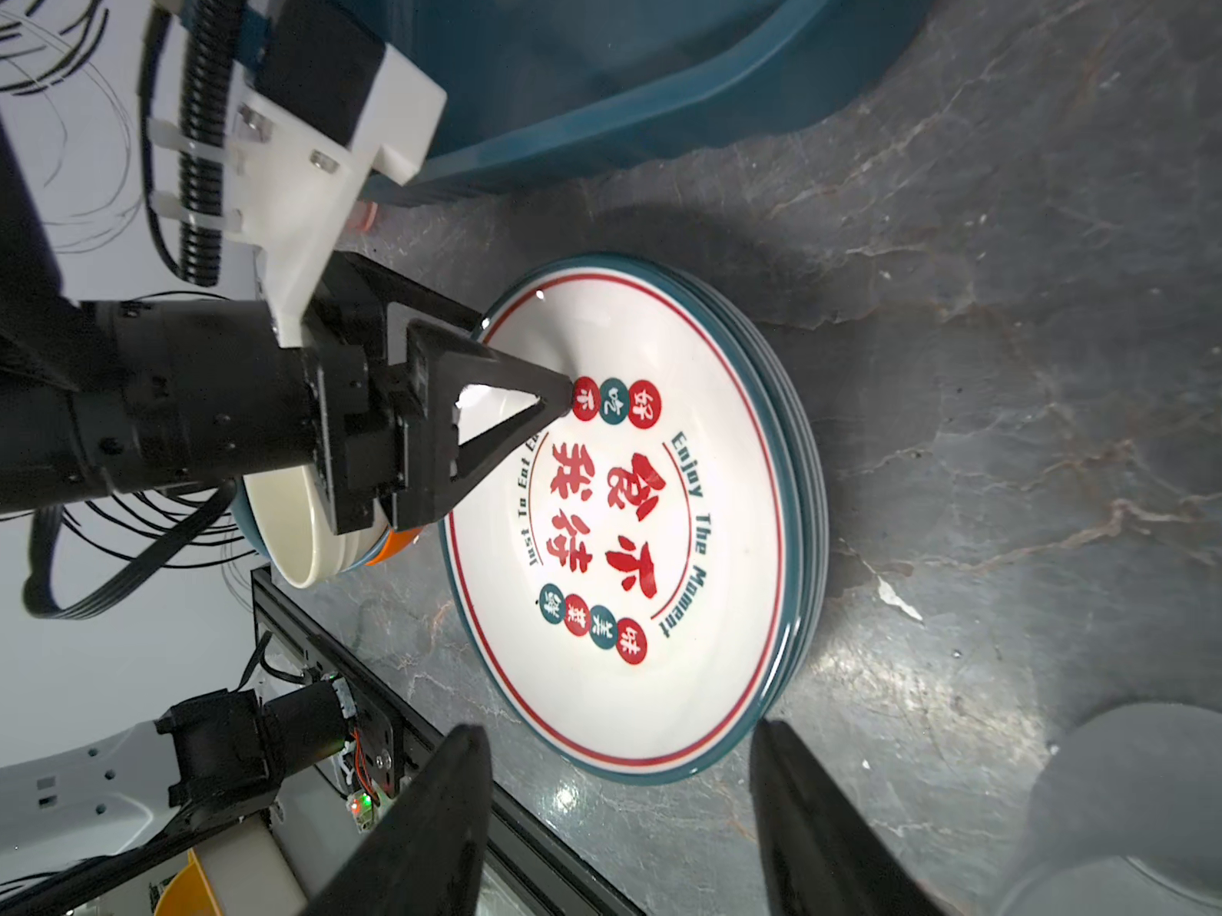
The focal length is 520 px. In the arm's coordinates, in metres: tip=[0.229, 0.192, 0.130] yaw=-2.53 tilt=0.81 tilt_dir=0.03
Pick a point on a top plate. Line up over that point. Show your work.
Top plate: pixel (620, 546)
Where the gripper would land: (791, 616)
Gap right in the image ≈ -0.082 m
Gap up in the image ≈ 0.005 m
Image right, in the arm's axes = (cos(yaw), sin(yaw)) = (cos(-2.53), sin(-2.53)) = (-0.819, -0.574)
Image up, in the arm's axes = (-sin(yaw), cos(yaw)) = (0.574, -0.819)
Move = gap right * image right + gap up * image up = -0.082 * (-0.819, -0.574) + 0.005 * (0.574, -0.819) = (0.070, 0.043) m
Goal = tip + move = (0.229, 0.192) + (0.070, 0.043) = (0.299, 0.235) m
Distance to move = sqrt(0.070^2 + 0.043^2) = 0.082 m
Lined up already (within 0.02 m)? 0.082 >= 0.02, so no
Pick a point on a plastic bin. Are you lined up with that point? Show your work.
Plastic bin: pixel (584, 82)
Where the gripper would land: (791, 616)
Gap right in the image ≈ -0.115 m
Gap up in the image ≈ 0.205 m
Image right, in the arm's axes = (cos(yaw), sin(yaw)) = (cos(-2.53), sin(-2.53)) = (-0.819, -0.574)
Image up, in the arm's axes = (-sin(yaw), cos(yaw)) = (0.574, -0.819)
Move = gap right * image right + gap up * image up = -0.115 * (-0.819, -0.574) + 0.205 * (0.574, -0.819) = (0.212, -0.102) m
Goal = tip + move = (0.229, 0.192) + (0.212, -0.102) = (0.441, 0.090) m
Distance to move = sqrt(0.212^2 + (-0.102)^2) = 0.235 m
Lined up (within 0.02 m)? 0.235 >= 0.02, so no
